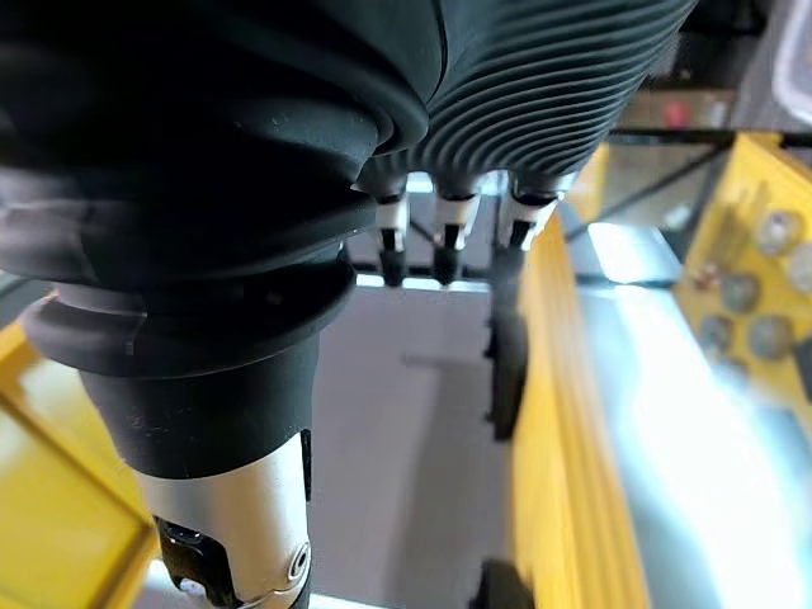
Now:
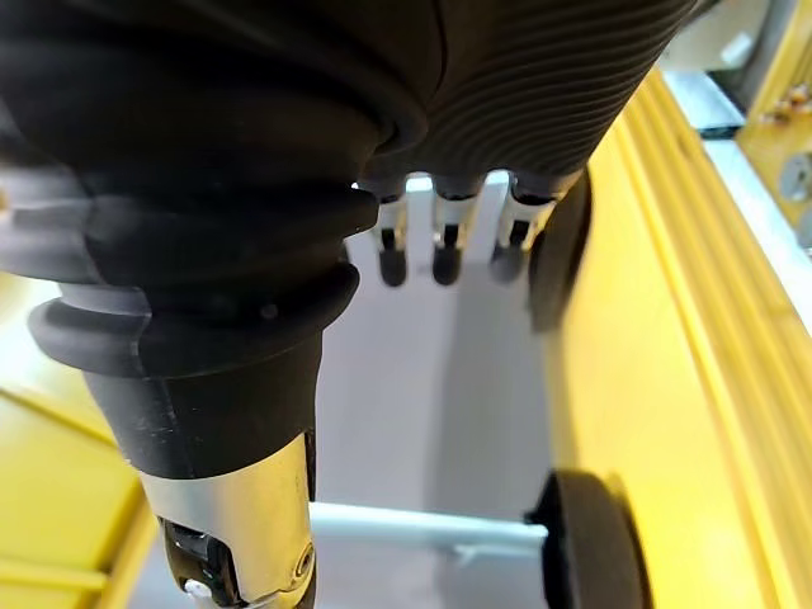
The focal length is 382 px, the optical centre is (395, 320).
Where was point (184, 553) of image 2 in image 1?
on the gripper
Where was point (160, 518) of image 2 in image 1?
on the gripper
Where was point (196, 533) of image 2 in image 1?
on the gripper
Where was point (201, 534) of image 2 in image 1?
on the gripper
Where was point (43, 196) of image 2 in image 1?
on the gripper
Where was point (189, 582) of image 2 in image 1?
on the gripper
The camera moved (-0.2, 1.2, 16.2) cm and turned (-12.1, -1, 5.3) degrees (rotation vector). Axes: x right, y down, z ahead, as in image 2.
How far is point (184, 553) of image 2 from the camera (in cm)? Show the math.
Match in image 1: it moves with the camera, so can't triangulate
Depth ~ 8.5 cm
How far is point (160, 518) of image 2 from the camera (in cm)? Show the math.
Match in image 1: it moves with the camera, so can't triangulate
Depth ~ 8.3 cm
